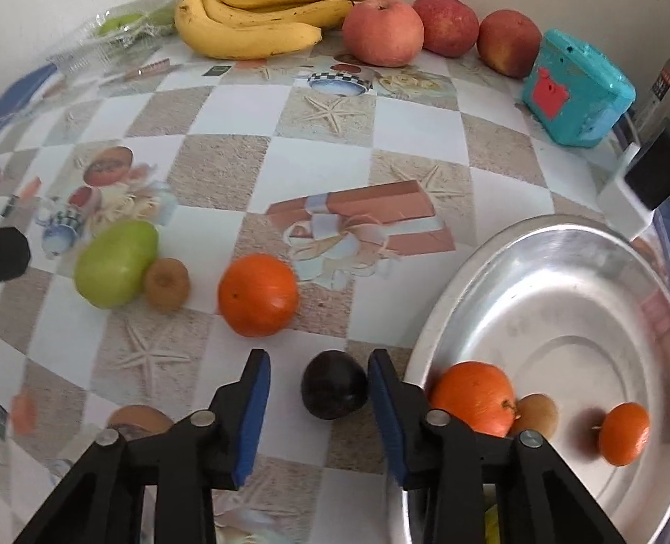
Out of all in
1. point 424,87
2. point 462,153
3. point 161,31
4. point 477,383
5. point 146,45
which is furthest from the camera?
point 146,45

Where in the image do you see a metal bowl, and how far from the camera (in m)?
[580,283], 0.158 m

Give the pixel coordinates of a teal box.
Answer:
(577, 91)

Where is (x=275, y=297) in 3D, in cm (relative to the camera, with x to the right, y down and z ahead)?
(-2.4, 1.0, 12.9)

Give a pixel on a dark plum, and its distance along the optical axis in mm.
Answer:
(334, 393), 116 mm

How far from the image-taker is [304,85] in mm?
226

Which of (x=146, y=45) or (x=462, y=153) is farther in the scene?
(x=146, y=45)

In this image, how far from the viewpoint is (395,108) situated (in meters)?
0.216

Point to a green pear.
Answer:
(116, 264)

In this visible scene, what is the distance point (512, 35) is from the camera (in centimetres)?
21.8

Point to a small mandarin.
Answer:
[625,432]

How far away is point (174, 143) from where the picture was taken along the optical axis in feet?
0.657

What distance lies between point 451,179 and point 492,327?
0.096 meters

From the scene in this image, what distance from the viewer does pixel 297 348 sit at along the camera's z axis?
14.8 centimetres

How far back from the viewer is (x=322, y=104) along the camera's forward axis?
0.216 metres

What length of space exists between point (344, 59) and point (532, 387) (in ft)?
0.970

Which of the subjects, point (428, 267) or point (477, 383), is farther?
point (428, 267)

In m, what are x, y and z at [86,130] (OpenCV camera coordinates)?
(-0.231, -0.136, 0.215)

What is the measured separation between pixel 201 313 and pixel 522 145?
0.256m

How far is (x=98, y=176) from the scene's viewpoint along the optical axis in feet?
0.629

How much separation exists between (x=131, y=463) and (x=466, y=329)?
14.1cm

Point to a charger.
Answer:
[653, 172]

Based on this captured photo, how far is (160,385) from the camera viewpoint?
0.448 ft
